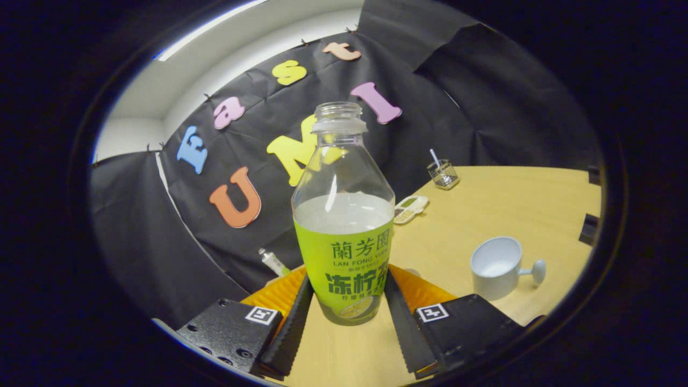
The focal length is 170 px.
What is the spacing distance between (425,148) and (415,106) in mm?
285

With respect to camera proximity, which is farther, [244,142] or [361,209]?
[244,142]

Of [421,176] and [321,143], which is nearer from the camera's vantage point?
[321,143]

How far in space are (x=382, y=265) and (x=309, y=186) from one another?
0.073 meters

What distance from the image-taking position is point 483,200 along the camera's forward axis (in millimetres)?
399

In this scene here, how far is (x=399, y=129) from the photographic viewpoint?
30.80 inches

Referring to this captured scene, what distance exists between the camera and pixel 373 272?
0.099 metres

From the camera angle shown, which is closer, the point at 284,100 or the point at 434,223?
the point at 434,223

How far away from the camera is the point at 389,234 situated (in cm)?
9.9

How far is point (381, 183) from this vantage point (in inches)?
3.89

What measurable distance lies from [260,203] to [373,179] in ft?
2.671

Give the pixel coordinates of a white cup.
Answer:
(497, 266)

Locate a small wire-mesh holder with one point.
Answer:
(443, 174)

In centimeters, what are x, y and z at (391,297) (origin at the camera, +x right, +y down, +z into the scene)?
(3.0, 8.3, 10.2)

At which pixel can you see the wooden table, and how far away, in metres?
[484, 215], 0.342 metres

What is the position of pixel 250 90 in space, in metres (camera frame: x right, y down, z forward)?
(-0.583, -0.727, 0.698)

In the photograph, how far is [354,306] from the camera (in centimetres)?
10.4

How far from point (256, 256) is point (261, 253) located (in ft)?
0.930

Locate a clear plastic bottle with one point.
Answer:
[344, 236]

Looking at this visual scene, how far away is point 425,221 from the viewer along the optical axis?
1.680 ft

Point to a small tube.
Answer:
[273,262]

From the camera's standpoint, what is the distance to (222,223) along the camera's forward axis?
29.03 inches
